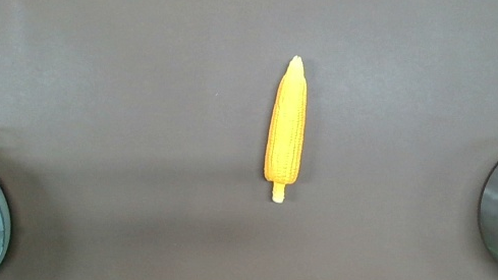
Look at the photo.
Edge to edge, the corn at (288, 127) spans 5.0cm.
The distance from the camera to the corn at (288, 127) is 54.5cm.
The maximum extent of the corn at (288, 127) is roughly 21.1cm.
